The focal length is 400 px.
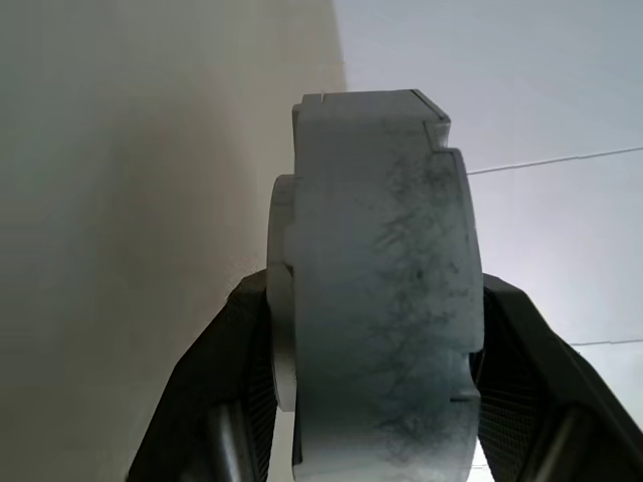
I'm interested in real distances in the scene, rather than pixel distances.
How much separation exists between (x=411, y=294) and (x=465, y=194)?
0.020 meters

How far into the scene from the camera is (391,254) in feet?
0.208

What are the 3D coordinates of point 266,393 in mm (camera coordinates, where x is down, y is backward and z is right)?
(28, -71, -10)

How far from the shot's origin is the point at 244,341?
65mm

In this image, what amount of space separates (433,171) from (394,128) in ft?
0.042

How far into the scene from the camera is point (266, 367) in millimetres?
71

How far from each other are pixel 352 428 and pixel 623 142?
63.0cm

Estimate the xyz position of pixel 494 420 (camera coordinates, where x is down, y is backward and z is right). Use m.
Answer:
(0.032, -0.069, 0.031)

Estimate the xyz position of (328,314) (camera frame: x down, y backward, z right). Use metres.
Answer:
(0.011, -0.061, 0.001)

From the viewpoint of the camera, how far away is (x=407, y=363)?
0.199ft

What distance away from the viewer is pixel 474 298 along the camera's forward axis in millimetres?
62

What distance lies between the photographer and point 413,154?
0.072 m

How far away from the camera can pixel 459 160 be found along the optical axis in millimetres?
71

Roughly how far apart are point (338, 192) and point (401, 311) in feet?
0.075

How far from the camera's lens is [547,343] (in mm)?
64

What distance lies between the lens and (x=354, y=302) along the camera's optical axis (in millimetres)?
61

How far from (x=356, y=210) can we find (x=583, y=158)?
2.075 feet

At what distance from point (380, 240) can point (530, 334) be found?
0.030 metres
